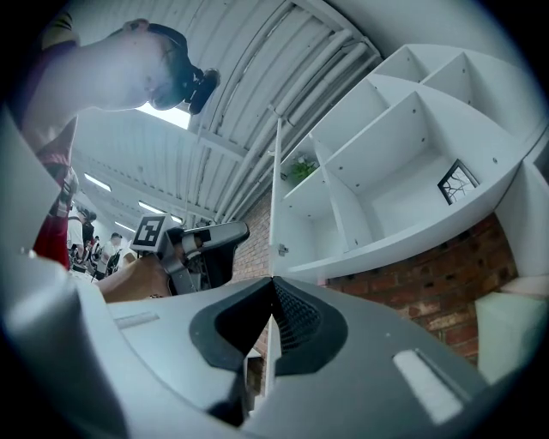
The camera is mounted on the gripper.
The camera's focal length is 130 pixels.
[request] how much behind the surface at (318, 219) is the surface at (196, 215)
[reply] 2.47 m
[request] Work out how far the surface at (367, 198) is from the camera's viewpoint.
[reply] 0.49 m
[request] How far off is the surface at (375, 237) from whoever took this picture?
[reply] 0.41 m
[request] What's the range from the camera to the surface at (244, 183)?
[reply] 1.95 m
[request] how far between the surface at (226, 138) and the surface at (318, 219)
[reply] 1.70 m
[request] Is the surface at (220, 142) more distant from the camera than 3 m? Reply YES or NO.
[reply] NO
